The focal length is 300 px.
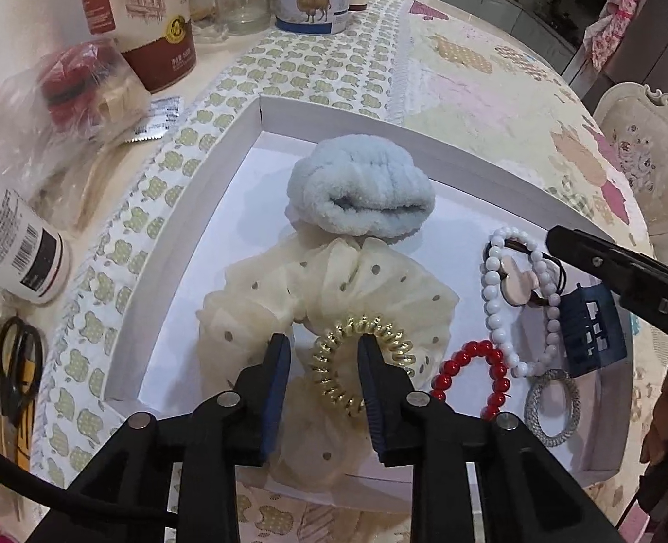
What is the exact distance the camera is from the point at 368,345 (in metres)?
0.11

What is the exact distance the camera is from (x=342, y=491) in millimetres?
106

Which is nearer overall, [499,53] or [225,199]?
[225,199]

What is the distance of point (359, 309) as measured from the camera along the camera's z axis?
12.6 cm

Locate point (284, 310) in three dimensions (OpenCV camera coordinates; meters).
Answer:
(-0.021, 0.017, 0.126)

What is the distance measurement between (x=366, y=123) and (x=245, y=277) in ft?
0.42

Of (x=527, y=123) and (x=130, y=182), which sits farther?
(x=527, y=123)

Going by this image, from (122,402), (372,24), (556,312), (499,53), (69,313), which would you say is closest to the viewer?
(122,402)

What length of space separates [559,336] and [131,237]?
301mm

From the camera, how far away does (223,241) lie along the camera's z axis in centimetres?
16.6

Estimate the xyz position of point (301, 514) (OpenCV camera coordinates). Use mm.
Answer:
(-16, 125, 116)

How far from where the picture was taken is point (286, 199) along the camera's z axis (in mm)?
182

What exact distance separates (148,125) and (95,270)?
0.435 ft

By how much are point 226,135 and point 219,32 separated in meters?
0.27

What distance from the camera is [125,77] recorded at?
5.99 inches

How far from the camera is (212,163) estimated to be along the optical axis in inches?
6.08

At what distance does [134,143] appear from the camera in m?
0.19

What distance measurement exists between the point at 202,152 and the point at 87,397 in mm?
182

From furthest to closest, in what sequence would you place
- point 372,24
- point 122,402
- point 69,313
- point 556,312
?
point 372,24 → point 556,312 → point 69,313 → point 122,402

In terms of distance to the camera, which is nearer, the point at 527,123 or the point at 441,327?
the point at 441,327

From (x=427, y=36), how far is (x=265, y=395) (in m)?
0.51

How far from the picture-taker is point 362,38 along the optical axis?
0.30 meters

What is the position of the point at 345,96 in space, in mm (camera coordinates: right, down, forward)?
(12, -157, 237)
